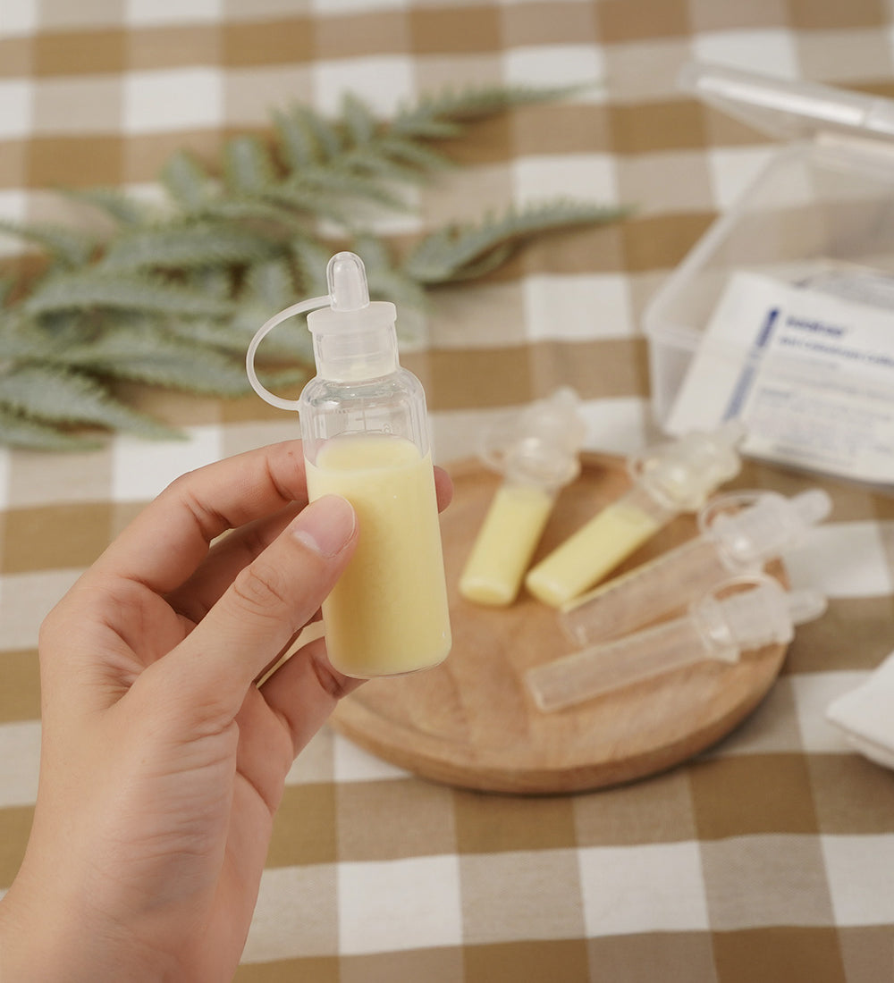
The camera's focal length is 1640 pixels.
At what distance from the camera does the surface at column 118, row 613 appear? Answer in cm. Round it. Digits only.
Answer: 49
Let me know the depth of the fern leaf at pixel column 493, row 236. Answer in cm. Round it. Digits only.
Answer: 77
Roughly how far is the surface at column 755, row 204 from the silicone nipple cap at pixel column 755, row 615 in the actual scene? Answer in cm. Round it. Digits only.
Answer: 25
